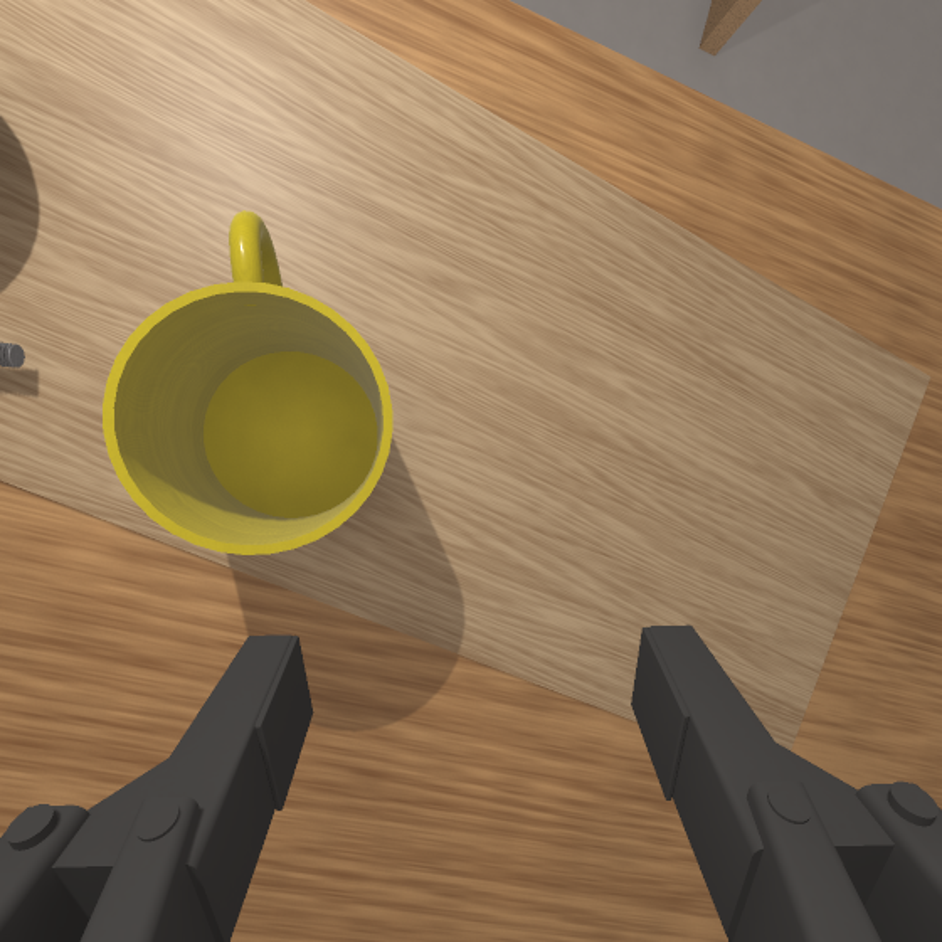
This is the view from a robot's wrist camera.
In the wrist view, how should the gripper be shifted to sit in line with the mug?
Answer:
Left 0.100 m; up 0.004 m
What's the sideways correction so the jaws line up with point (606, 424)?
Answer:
Right 0.075 m
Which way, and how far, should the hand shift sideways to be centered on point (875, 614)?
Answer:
Right 0.249 m
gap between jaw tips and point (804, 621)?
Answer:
0.287 m
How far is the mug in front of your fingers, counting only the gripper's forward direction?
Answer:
0.155 m
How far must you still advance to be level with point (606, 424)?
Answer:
0.188 m
